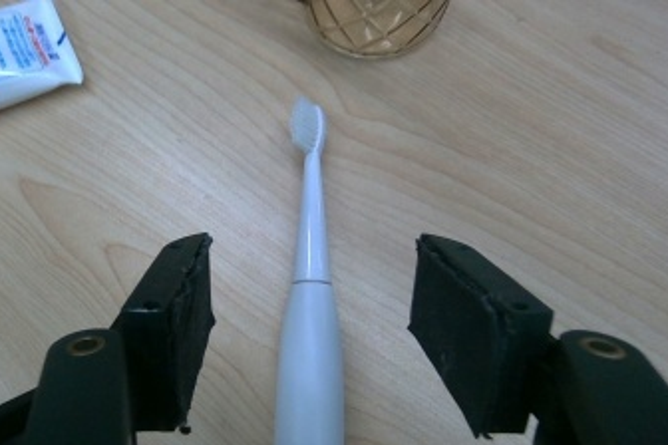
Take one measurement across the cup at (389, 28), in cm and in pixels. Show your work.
Physical span ~ 5.7 cm
Edge pixels: (313, 28), (434, 28)
Apparent span = 434 - 313 = 121 px
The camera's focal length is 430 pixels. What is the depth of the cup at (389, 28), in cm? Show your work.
Depth = focal length * physical span / apparent span = 430 * 5.7 / 121 = 20.3 cm
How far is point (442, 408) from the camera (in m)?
0.165
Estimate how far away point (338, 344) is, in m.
0.162
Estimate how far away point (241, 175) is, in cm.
19.8
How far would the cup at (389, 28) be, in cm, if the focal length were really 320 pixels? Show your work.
Depth = focal length * physical span / apparent span = 320 * 5.7 / 121 = 15.1 cm
